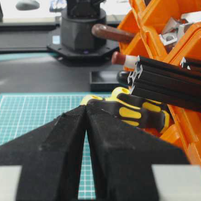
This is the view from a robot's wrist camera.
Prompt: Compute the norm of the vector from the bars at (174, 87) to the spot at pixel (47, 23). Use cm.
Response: 76.8 cm

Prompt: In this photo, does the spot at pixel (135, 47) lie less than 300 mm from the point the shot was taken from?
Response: no

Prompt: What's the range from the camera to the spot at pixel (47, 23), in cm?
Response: 90.0 cm

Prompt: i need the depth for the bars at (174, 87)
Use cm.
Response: 19.6 cm

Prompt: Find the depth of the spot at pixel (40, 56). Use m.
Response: 0.769 m

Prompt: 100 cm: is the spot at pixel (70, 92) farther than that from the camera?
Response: no

